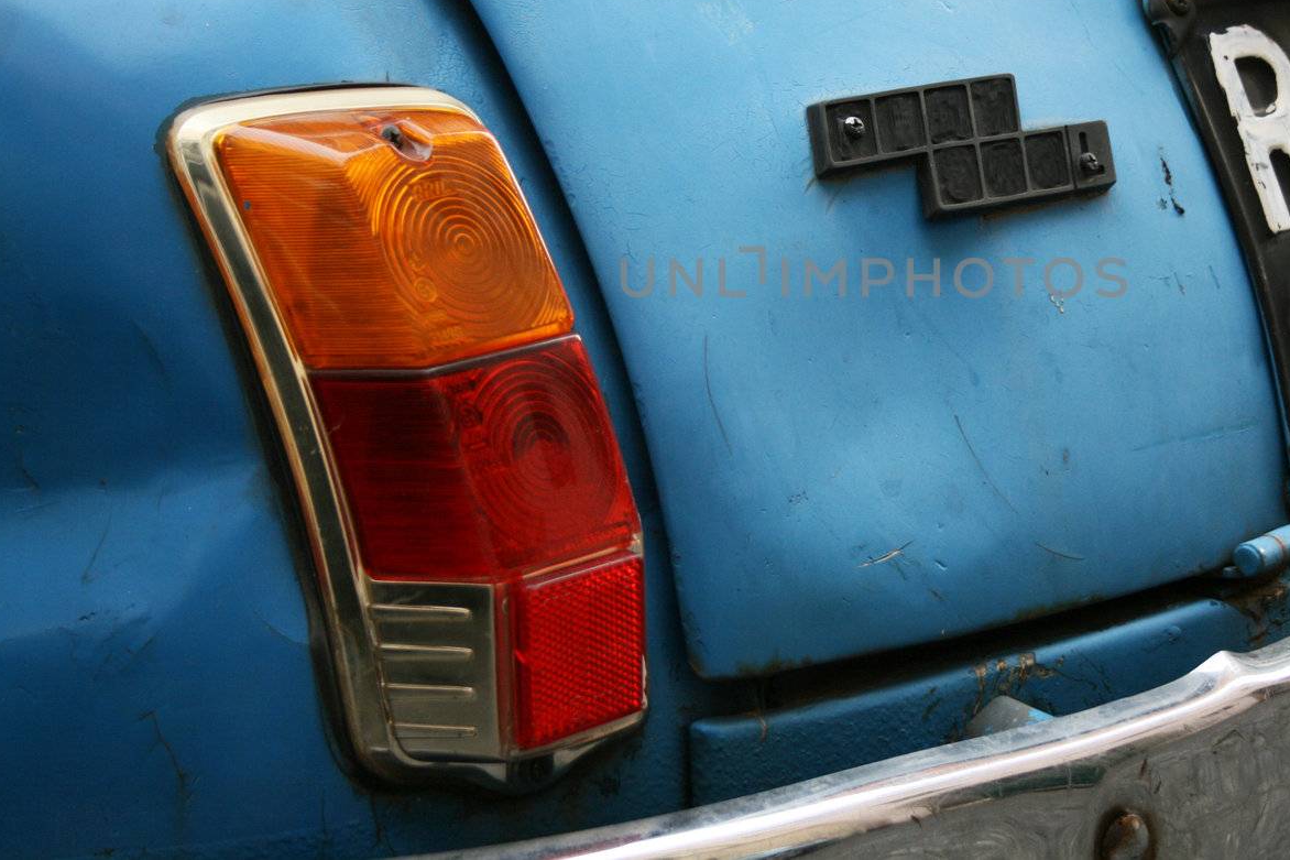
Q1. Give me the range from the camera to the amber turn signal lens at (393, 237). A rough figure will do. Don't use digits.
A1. seven hundred forty-two millimetres

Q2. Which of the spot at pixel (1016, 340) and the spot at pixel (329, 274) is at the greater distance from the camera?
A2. the spot at pixel (1016, 340)

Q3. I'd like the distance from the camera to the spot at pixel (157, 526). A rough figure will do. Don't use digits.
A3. seven hundred forty-four millimetres

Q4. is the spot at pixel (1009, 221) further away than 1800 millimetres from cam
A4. no

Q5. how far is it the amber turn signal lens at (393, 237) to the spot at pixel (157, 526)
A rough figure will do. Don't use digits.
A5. one hundred five millimetres

